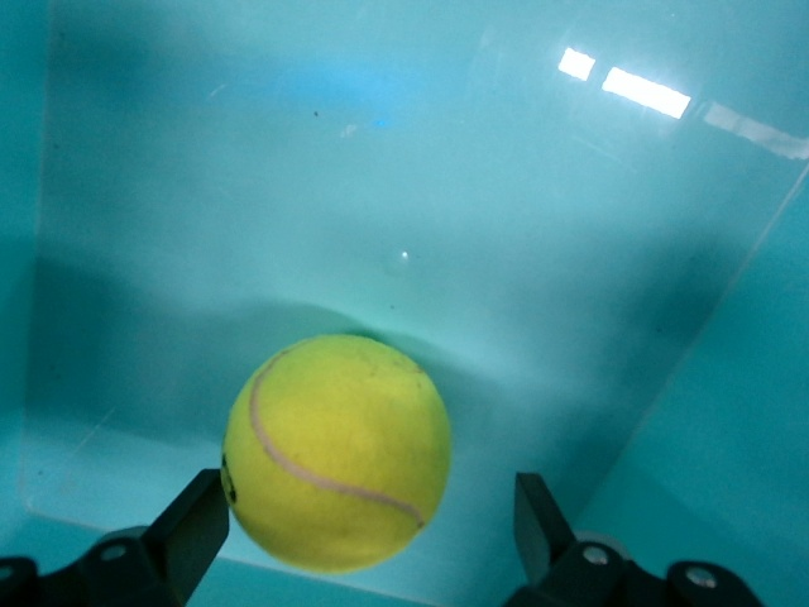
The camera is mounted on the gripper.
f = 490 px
Could you tell me the side and height adjustment to line the gripper up with the ball at (338,450)?
Left by 0.7 centimetres, up by 2.9 centimetres

